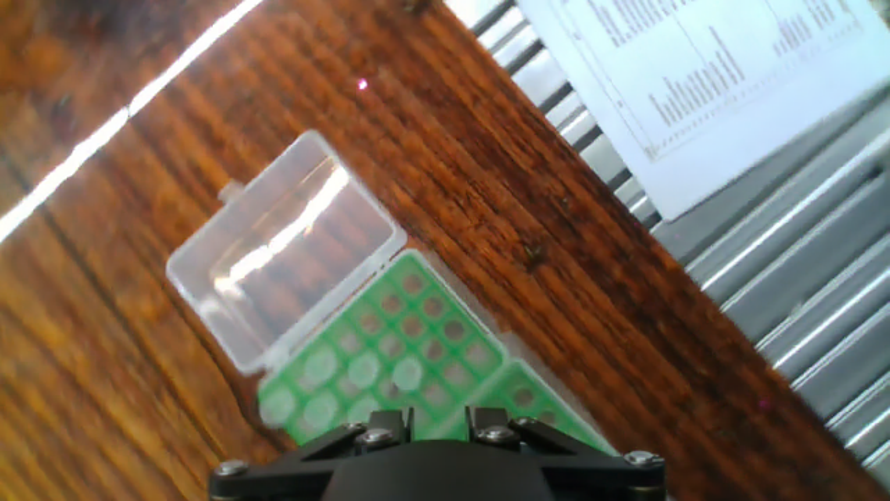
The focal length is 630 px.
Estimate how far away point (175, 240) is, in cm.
46.7
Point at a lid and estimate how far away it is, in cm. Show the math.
Pixel: (298, 241)
Endpoints: (206, 325), (361, 183)
Size in the image = sqrt((361 - 206)^2 + (325 - 183)^2) = 210 px
Physical size ≈ 15.5 cm
Depth = focal length * physical size / size in the image = 630 * 15.5 / 210 = 46.5 cm
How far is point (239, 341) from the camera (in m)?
0.462
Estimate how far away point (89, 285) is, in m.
0.472
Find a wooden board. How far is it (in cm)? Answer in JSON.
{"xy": [128, 412], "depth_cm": 47.2}
